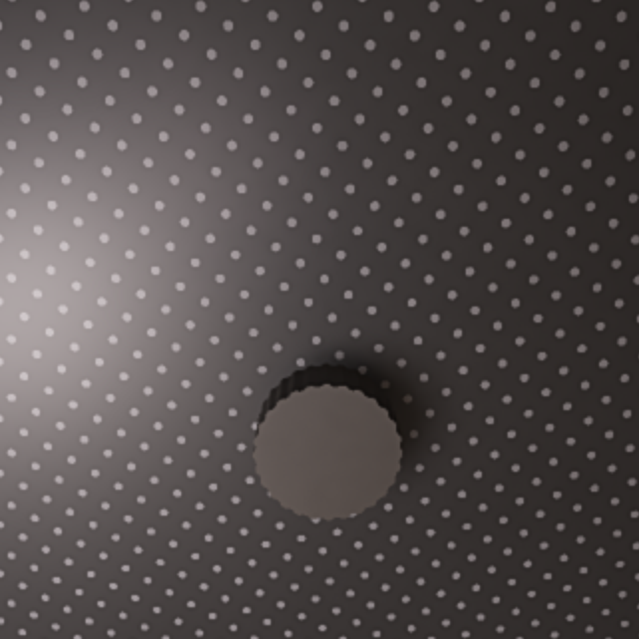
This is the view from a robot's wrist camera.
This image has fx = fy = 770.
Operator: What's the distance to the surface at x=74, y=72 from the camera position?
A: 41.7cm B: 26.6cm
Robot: B
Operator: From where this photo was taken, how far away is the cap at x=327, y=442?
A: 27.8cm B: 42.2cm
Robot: A
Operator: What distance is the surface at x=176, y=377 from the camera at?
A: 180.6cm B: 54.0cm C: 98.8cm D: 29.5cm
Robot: D
